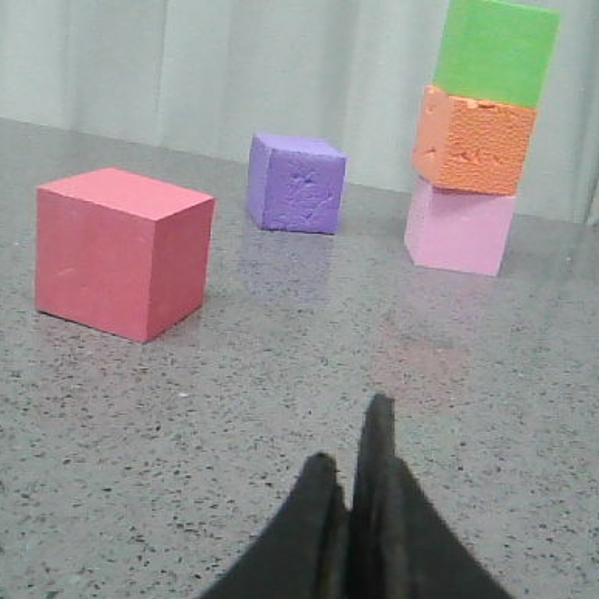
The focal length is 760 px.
Question: If I put my fingers on the right side of the green cube located at (494, 54), from the camera's view, are they between the green cube located at (494, 54) and the pink cube located at (123, 236)?
Answer: No

Question: Which direction, right or left, should a viewer glance to move from the green cube located at (494, 54) over to the pink cube located at (123, 236) in this picture?
Answer: Left

Question: If a level laser beam moves upward across the image from its bottom, which of the pink cube located at (123, 236) or the green cube located at (494, 54) does it cross first?
Answer: The pink cube

